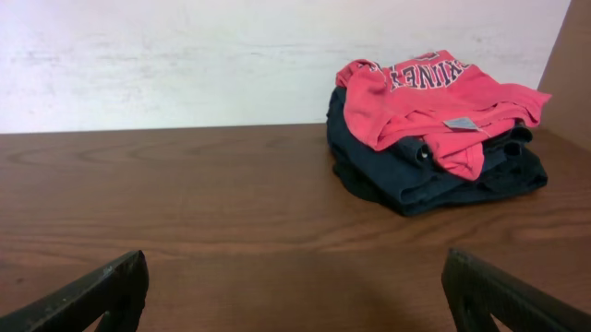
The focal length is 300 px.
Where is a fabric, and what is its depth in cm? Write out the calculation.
Pixel: (421, 93)
Edge pixels: (337, 78), (506, 130)
Size in pixels = √((506 − 337)² + (130 − 78)²) = 177 px
Physical size ≈ 23.6 cm
Depth = focal length × physical size / size in pixels = 300 × 23.6 / 177 = 40.0 cm
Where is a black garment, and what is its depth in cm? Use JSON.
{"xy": [394, 178], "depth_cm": 34.7}
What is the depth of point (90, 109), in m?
0.58
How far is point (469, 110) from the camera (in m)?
0.39
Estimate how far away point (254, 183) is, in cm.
43.9
